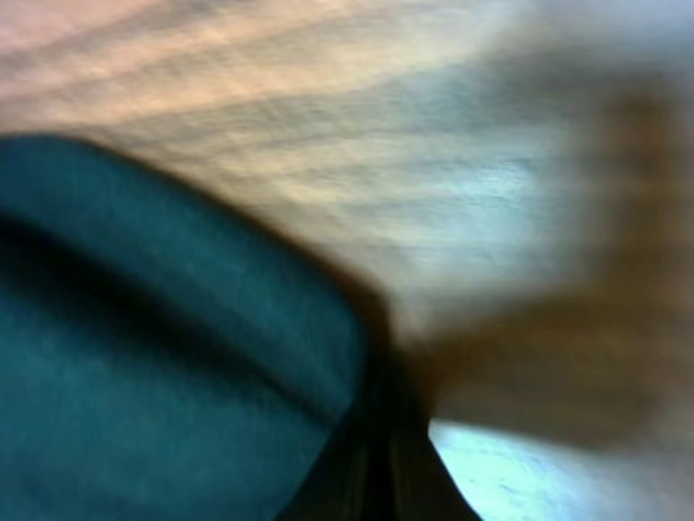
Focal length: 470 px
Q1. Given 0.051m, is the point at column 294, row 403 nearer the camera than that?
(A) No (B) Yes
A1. A

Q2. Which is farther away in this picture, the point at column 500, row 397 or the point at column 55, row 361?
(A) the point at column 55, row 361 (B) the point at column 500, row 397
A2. A

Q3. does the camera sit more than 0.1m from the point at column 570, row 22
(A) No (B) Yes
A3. A

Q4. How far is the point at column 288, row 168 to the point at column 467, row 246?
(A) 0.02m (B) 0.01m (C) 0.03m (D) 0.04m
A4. D

